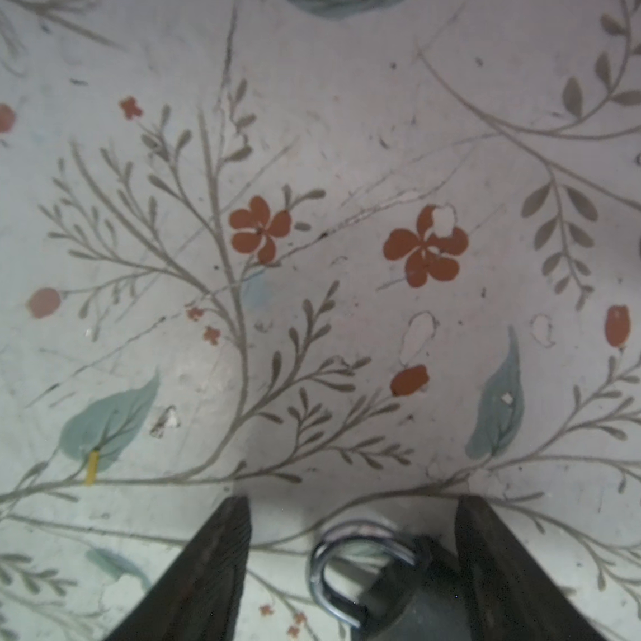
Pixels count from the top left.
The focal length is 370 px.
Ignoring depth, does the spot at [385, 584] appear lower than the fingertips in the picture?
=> Yes.
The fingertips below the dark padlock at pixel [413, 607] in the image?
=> No.
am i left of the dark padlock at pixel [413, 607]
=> Yes.
